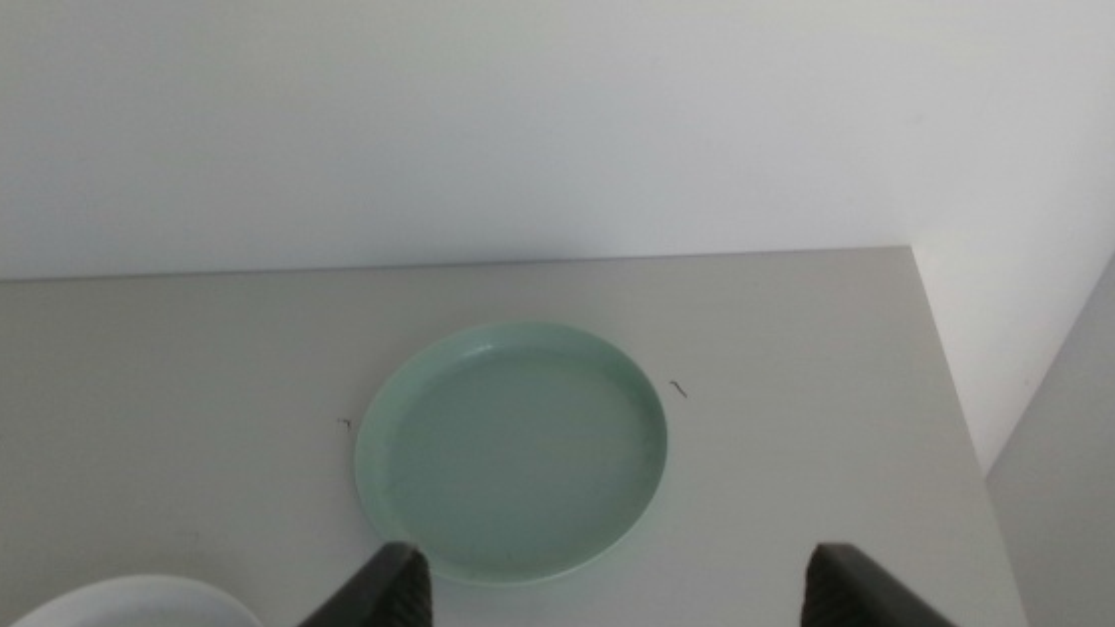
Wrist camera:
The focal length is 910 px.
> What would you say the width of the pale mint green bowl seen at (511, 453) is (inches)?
The pale mint green bowl seen at (511, 453): about 7.3 inches.
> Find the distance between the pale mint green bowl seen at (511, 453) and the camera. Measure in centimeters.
Depth: 54.8 centimeters.
